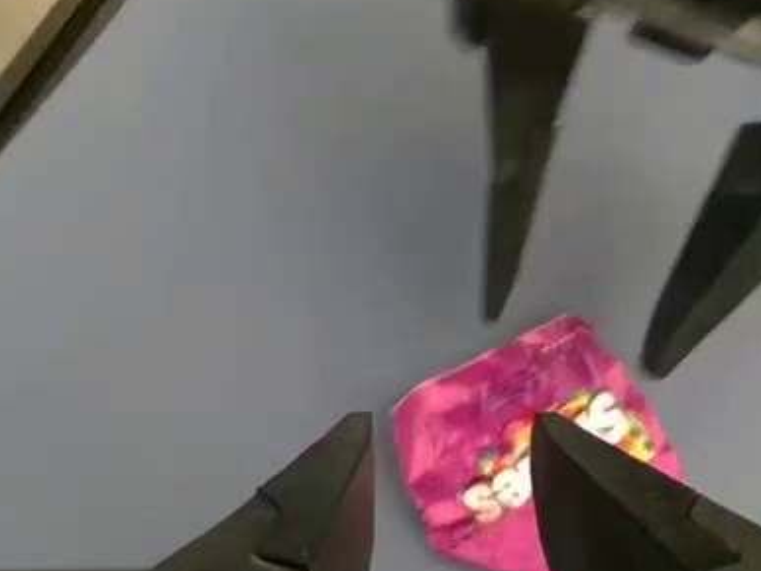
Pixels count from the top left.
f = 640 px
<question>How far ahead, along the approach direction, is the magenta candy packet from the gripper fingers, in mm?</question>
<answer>62 millimetres</answer>
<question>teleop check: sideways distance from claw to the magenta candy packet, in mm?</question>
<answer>Right: 8 millimetres</answer>
